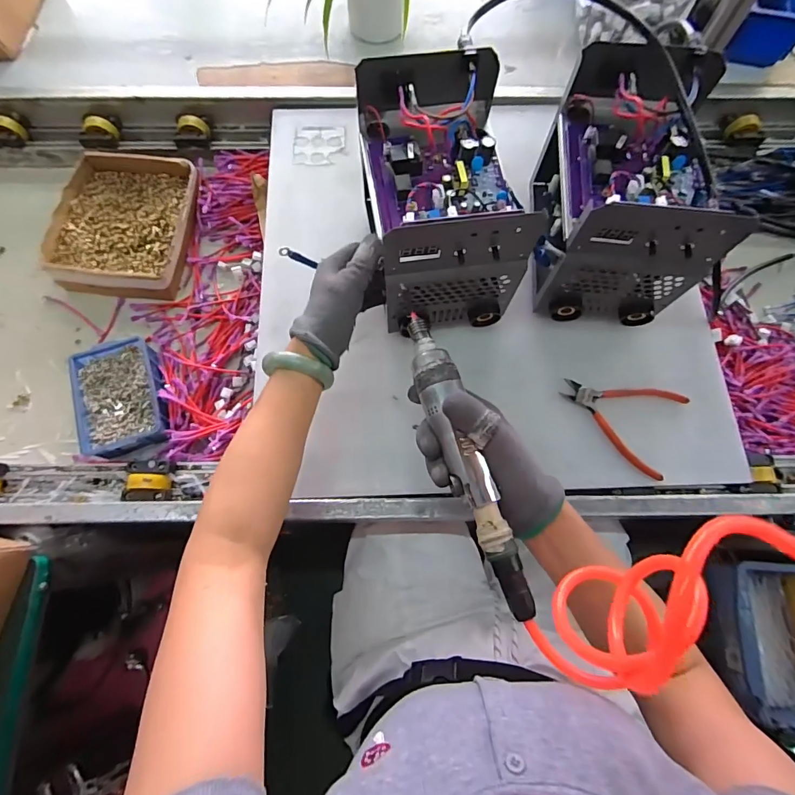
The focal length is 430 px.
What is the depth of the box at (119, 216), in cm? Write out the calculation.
Edge pixels: (47, 227), (193, 227)
Actual size parallel to the image plane ≈ 22.6 cm
Size in the image = 193 - 47 = 146 px
Depth = focal length · actual size / size in the image = 430 · 22.6 / 146 = 66.6 cm
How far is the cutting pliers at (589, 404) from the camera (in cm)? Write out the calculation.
Edge pixels: (565, 379), (661, 481)
Actual size parallel to the image plane ≈ 17.0 cm
Size in the image = √((661 - 565)² + (481 - 379)²) = 140 px
Depth = focal length · actual size / size in the image = 430 · 17.0 / 140 = 52.2 cm
